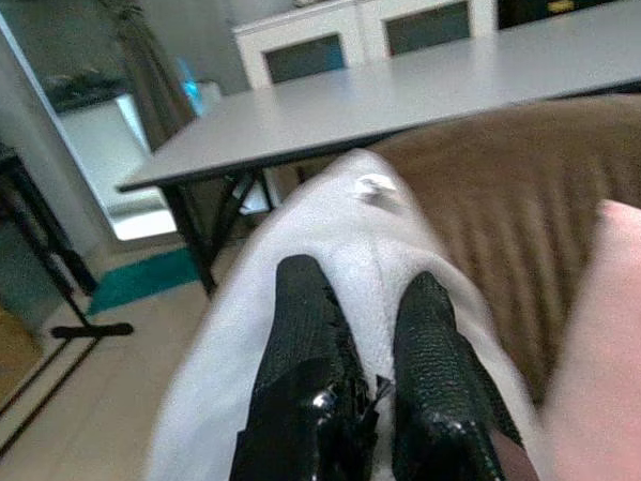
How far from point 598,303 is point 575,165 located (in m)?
0.19

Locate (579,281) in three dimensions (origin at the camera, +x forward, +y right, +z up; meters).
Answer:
(0.489, 0.293, -0.046)

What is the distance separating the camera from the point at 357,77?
0.99m

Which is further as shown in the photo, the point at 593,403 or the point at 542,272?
the point at 542,272

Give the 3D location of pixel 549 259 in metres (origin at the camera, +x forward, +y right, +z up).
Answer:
(0.496, 0.262, -0.022)

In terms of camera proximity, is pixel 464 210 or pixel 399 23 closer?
pixel 464 210

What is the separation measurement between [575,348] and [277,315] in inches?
15.93

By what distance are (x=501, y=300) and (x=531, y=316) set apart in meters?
0.04

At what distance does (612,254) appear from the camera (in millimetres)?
385

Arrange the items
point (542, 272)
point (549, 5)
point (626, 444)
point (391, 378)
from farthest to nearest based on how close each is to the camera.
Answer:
point (549, 5)
point (542, 272)
point (626, 444)
point (391, 378)

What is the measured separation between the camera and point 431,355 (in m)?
0.06

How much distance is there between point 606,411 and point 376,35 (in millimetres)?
1033

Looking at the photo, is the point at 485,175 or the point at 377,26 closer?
the point at 485,175

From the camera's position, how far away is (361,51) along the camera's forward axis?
45.03 inches

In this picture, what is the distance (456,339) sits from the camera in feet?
0.21

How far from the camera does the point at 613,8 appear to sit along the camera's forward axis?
95.5 centimetres

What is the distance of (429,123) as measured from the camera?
61.8 cm

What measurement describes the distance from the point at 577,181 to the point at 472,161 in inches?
4.59

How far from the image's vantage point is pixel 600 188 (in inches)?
18.95

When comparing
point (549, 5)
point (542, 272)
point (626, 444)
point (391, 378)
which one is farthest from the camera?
point (549, 5)

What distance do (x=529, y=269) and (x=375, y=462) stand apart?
1.625ft

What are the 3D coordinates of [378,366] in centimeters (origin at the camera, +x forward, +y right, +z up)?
(6.7, 0.9, -1.9)

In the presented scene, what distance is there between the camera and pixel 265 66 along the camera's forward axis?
1.19m
